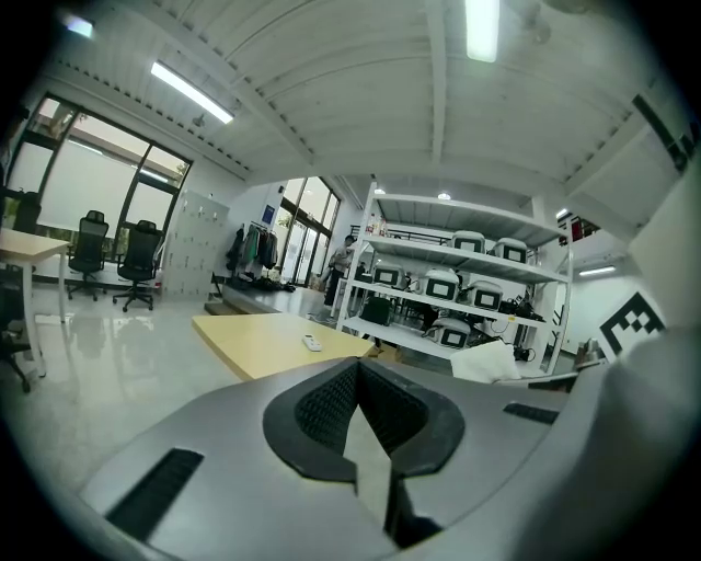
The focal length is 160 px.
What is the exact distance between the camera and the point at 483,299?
3.910ft

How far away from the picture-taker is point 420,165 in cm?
181.8

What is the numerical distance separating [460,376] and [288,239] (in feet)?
18.220

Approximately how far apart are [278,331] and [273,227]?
425.2cm

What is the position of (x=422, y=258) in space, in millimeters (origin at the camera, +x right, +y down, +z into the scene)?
(722, -214, 1677)

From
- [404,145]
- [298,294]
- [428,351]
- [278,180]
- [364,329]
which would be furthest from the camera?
[298,294]

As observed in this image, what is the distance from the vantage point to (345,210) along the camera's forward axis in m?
7.474

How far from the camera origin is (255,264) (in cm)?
374.2

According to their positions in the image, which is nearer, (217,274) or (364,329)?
(364,329)

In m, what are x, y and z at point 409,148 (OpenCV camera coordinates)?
(0.719, -1.707, 1.784)

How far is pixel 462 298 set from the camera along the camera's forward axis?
4.315ft

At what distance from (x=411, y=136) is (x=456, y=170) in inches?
27.48

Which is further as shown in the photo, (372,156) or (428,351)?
(372,156)

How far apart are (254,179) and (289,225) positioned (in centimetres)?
202.9

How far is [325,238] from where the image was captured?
22.849 feet

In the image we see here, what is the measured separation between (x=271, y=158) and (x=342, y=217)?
5103mm

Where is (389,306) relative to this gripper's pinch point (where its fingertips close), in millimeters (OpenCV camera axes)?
(330, 219, 1451)

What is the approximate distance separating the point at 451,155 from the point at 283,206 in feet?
14.763

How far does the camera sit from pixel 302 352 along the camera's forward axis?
537mm

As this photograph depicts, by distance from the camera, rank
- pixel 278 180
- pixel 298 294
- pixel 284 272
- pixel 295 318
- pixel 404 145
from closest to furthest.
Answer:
1. pixel 295 318
2. pixel 404 145
3. pixel 278 180
4. pixel 298 294
5. pixel 284 272

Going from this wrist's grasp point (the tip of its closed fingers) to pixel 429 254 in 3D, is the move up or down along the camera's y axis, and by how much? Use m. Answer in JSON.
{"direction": "up", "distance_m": 0.276}

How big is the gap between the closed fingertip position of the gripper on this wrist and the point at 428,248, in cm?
128.5

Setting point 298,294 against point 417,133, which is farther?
point 298,294

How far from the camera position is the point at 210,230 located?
2354 millimetres

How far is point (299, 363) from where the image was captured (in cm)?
45.8

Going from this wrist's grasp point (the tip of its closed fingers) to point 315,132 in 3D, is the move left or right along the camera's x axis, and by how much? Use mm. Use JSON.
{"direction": "left", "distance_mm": 533}

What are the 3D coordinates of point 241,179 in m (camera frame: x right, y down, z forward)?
(-2.529, -2.224, 2.952)
